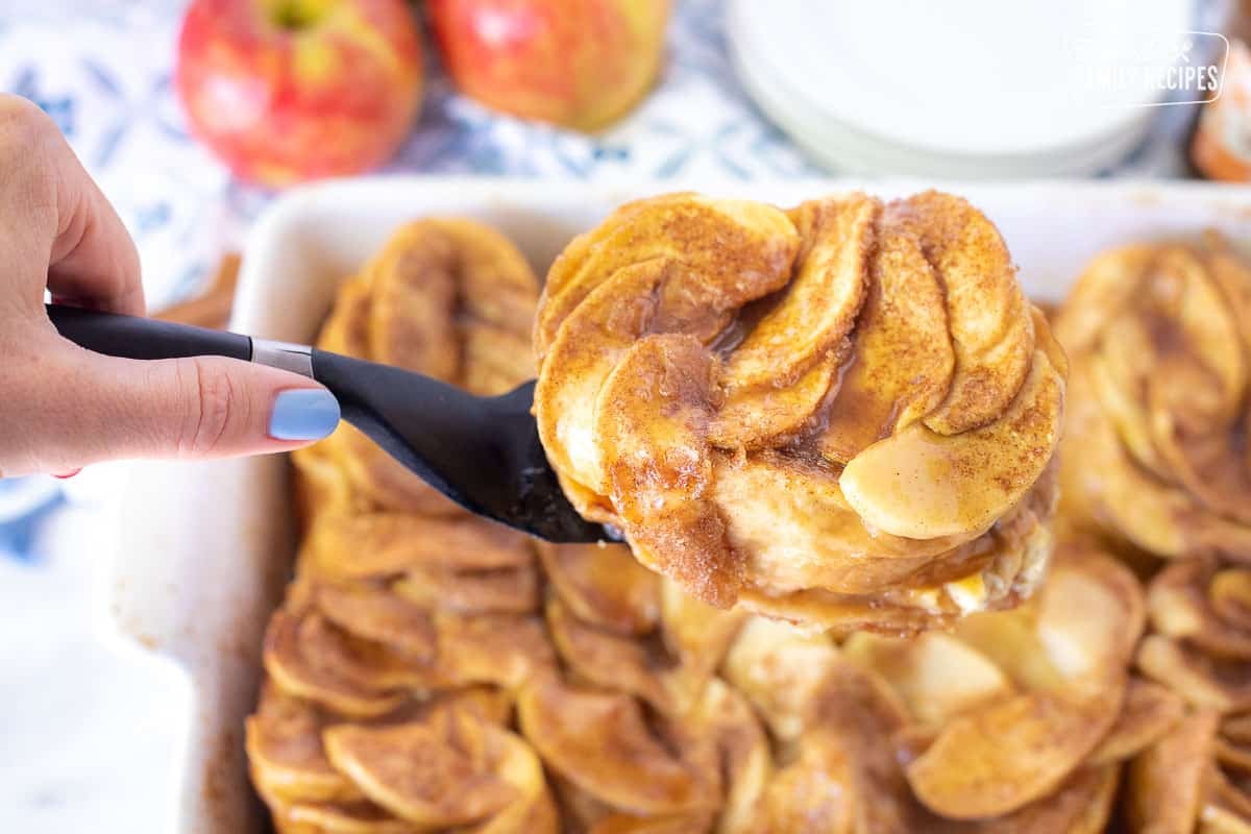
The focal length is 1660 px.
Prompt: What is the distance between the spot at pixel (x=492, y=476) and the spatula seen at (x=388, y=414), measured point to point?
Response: roughly 0.027 meters

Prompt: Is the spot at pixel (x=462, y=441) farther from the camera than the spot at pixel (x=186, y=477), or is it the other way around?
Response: the spot at pixel (x=186, y=477)

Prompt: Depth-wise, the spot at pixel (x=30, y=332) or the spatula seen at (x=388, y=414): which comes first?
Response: the spot at pixel (x=30, y=332)

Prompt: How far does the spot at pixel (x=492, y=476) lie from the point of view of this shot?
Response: roughly 0.349 meters

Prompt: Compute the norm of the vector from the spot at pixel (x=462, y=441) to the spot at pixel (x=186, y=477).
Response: roughly 0.096 meters

